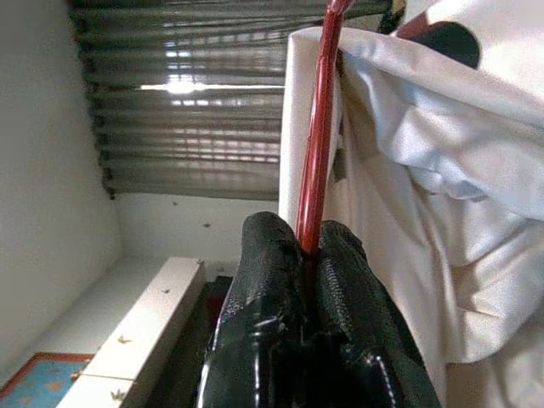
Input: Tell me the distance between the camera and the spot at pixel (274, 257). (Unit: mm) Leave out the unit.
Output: 68
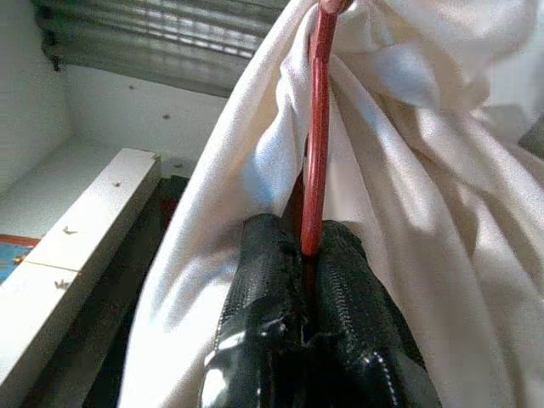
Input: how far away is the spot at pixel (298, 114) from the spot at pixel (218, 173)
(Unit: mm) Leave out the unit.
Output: 29
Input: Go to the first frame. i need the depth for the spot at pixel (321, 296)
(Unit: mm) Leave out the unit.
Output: 68
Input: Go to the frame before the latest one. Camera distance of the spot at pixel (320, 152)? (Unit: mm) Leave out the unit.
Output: 86
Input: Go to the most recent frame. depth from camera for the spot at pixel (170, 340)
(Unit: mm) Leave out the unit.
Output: 89
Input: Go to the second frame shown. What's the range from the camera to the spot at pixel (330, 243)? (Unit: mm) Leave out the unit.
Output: 78
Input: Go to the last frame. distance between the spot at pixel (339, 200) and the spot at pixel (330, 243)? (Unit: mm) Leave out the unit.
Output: 32
